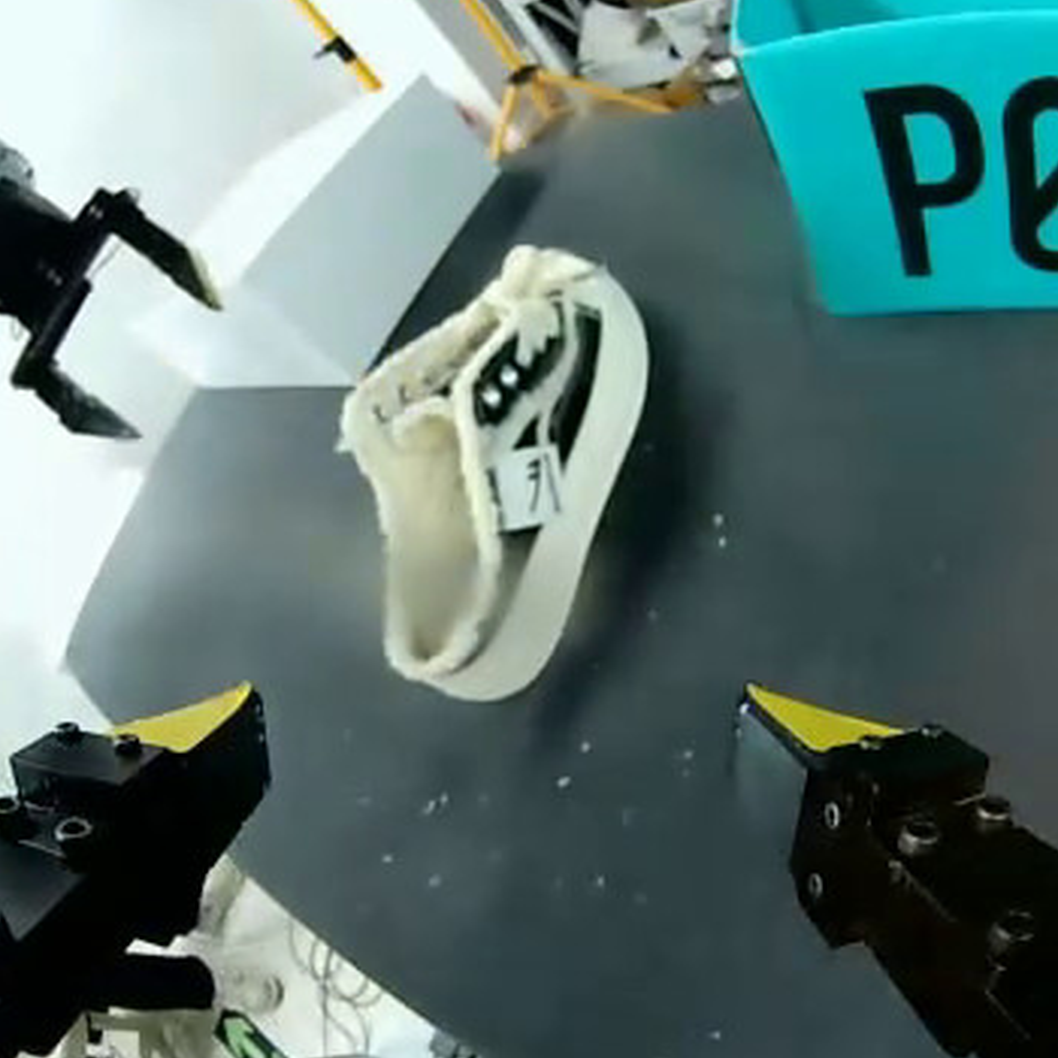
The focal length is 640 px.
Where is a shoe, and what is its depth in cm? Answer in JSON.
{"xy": [491, 427], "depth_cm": 27.3}
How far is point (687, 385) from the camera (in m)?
0.332
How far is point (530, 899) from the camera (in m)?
0.228
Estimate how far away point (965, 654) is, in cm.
18.6
